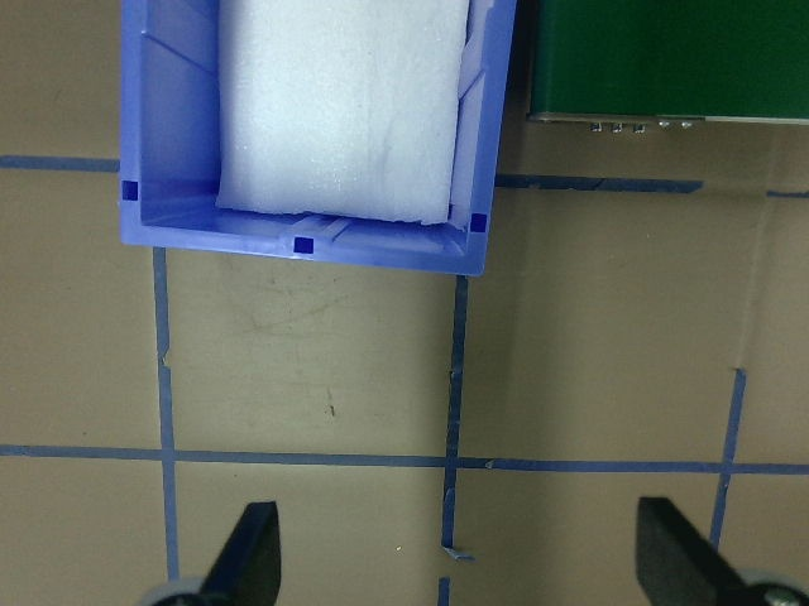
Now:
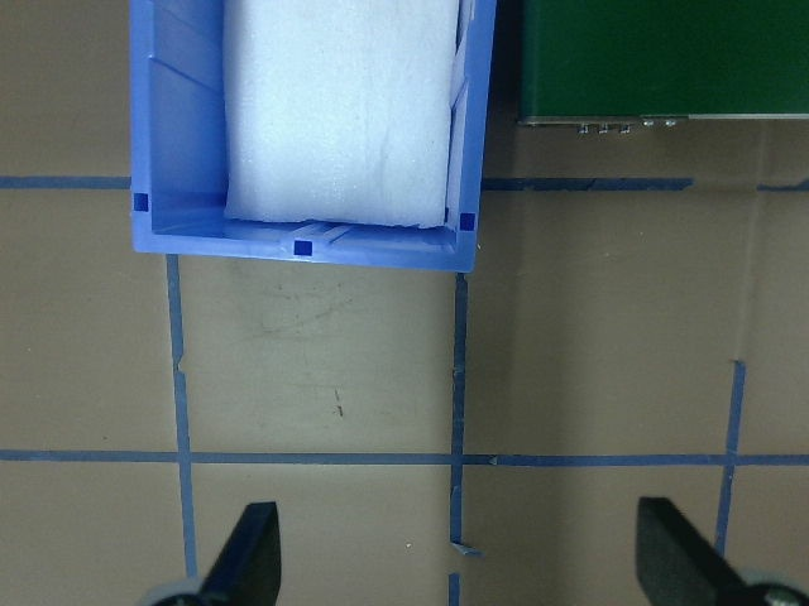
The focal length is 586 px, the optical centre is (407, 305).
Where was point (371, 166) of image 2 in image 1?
[373, 157]
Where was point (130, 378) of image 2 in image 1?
[112, 371]
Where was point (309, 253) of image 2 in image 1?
[310, 251]
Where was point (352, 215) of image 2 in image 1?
[351, 208]
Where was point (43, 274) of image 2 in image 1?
[21, 260]
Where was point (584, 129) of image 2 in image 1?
[598, 127]
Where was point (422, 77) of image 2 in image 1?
[430, 66]
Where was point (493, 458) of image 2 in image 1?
[488, 462]
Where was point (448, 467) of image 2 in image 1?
[441, 470]
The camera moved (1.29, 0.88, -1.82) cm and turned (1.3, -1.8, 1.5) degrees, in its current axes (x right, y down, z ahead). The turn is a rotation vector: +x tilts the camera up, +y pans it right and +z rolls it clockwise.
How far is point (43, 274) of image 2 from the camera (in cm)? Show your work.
In image 1: (21, 260)
Lens distortion: small
Without the rotation = (21, 260) rotated by (-1.3, 1.8, -1.5) degrees = (46, 284)
Parallax in y = 284 − 274 = 10 px
Pixels from centre = 284 − 305 = -21 px
Depth = (focal length × move down − pixels from centre × move ahead) ÷ parallax = (586 × 0.88 − (-21) × (-1.82)) ÷ 10 = (515.68 − 38.22) ÷ 10 = 477.46 ÷ 10 = 47.7 cm
